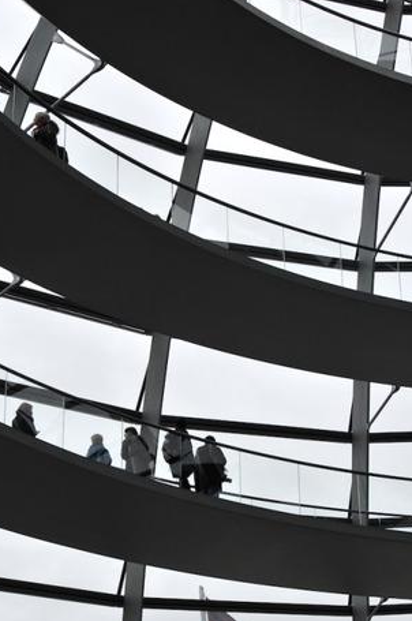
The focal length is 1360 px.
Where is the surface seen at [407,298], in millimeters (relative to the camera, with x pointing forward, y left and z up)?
(26055, -3838, 236)

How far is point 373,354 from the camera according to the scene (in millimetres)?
22758

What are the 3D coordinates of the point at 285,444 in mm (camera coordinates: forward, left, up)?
(26228, -1532, -2568)

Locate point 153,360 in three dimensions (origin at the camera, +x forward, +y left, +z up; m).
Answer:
(24.24, 0.94, -0.90)

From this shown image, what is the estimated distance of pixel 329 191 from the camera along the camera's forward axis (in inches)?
1085

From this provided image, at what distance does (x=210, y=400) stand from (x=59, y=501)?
6.53 metres

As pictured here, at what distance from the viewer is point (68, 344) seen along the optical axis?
23.9 metres

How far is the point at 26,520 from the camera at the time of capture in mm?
19855

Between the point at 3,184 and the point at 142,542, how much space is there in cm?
629

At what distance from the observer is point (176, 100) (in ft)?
67.9

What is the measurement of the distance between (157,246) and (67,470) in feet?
11.2

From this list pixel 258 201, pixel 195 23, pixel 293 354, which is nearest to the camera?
pixel 195 23

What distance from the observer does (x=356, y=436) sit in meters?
26.2

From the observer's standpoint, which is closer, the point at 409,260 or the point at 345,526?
the point at 345,526

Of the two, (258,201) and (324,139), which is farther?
(258,201)

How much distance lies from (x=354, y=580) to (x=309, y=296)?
5.16m

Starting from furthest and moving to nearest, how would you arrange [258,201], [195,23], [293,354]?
[258,201], [293,354], [195,23]

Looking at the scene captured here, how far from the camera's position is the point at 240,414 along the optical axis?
84.5ft

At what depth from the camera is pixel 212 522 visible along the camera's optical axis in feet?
67.4

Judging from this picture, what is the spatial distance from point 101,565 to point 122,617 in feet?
3.45

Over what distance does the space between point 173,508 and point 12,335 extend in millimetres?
4938

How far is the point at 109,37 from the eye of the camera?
18955mm
